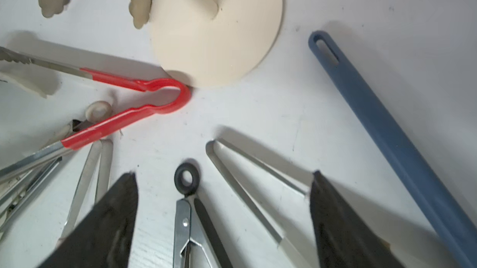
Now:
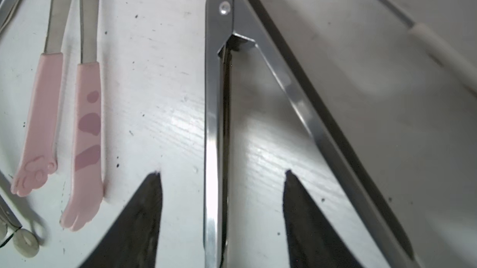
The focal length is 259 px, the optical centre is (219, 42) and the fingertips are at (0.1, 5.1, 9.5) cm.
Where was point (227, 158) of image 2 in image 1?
out of view
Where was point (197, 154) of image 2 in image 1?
out of view
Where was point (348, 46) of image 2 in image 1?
[256, 247]
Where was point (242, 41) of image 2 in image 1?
[195, 244]
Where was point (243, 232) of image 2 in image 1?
out of view
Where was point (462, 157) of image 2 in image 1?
out of view
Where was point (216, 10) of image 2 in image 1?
[181, 223]
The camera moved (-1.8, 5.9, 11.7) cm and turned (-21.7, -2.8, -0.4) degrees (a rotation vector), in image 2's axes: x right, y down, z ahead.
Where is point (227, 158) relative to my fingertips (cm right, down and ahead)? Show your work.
Same point in image 1: out of view, so can't triangulate
Estimated depth ≈ 12.9 cm
Right of the camera ≈ 0.4 cm
Down from the camera ≈ 5.4 cm
From the fingertips = (right, down, depth) - fingertips = (0.4, 5.4, 12.9) - (0.1, 5.1, 9.5) = (0.3, 0.3, 3.4) cm
Between the fingers? no
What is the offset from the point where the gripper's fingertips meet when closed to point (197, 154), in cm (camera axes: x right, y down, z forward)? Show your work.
Same point in image 1: out of view, so can't triangulate
Estimated depth ≈ 14.5 cm
Right of the camera ≈ -1.2 cm
Down from the camera ≈ 5.9 cm
From the fingertips = (right, down, depth) - fingertips = (-1.2, 5.9, 14.5) - (0.1, 5.1, 9.5) = (-1.3, 0.8, 5.0) cm
Between the fingers? no
